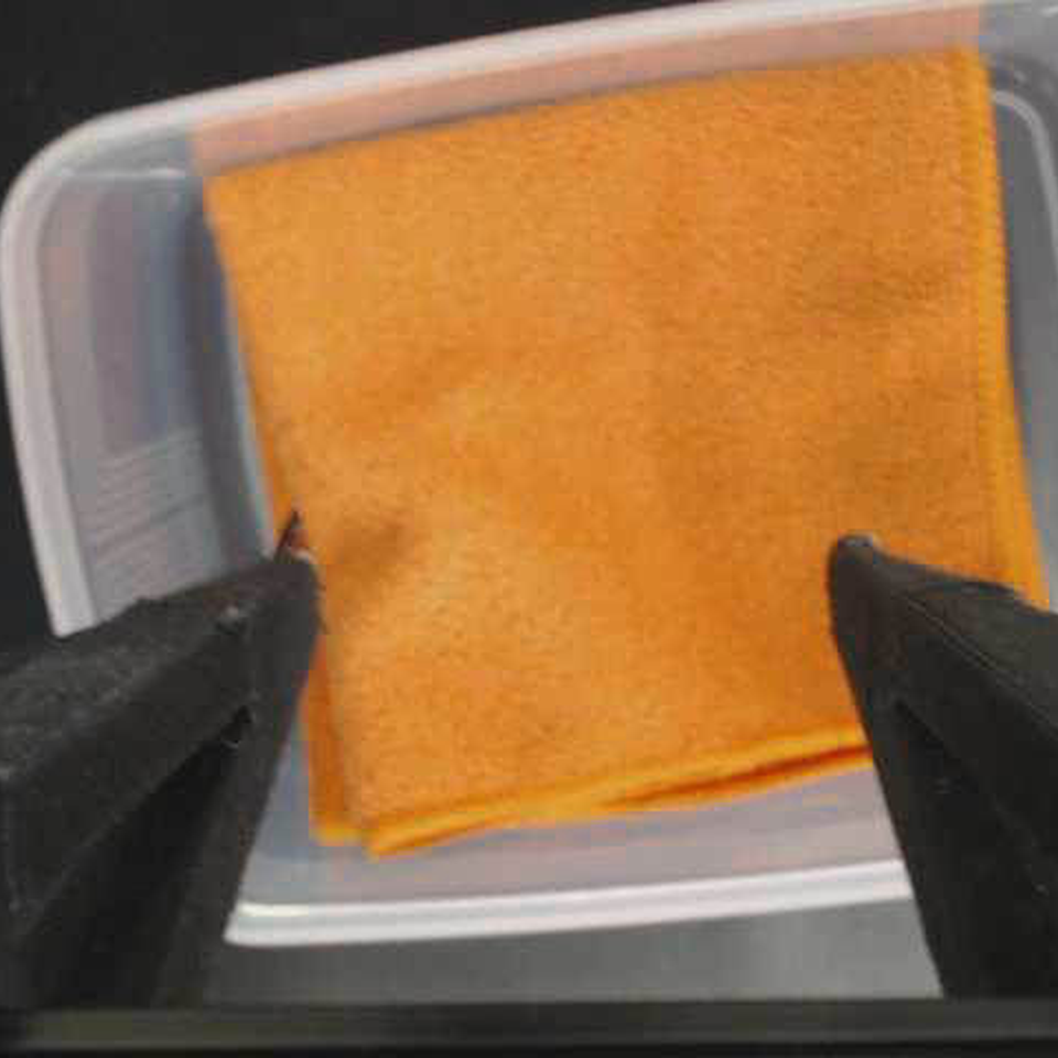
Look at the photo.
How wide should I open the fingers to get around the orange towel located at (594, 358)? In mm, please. 139 millimetres
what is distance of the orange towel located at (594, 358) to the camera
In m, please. 0.268 metres
